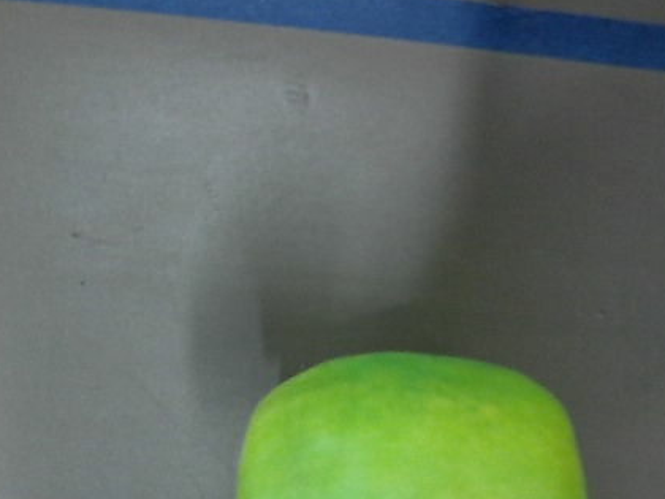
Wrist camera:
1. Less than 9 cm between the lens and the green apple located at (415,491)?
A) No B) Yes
A) No
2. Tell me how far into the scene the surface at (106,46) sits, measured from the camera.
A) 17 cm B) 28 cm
A) 17 cm
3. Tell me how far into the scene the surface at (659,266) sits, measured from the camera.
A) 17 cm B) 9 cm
A) 17 cm
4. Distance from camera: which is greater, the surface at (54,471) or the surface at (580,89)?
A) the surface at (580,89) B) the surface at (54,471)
B) the surface at (54,471)
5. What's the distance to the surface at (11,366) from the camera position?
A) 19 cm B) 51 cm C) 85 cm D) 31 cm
A) 19 cm
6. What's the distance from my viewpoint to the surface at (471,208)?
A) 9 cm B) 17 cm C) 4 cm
B) 17 cm
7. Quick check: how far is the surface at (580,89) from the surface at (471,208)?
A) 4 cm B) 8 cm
A) 4 cm
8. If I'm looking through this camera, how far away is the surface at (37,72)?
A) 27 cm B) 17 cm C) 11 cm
B) 17 cm
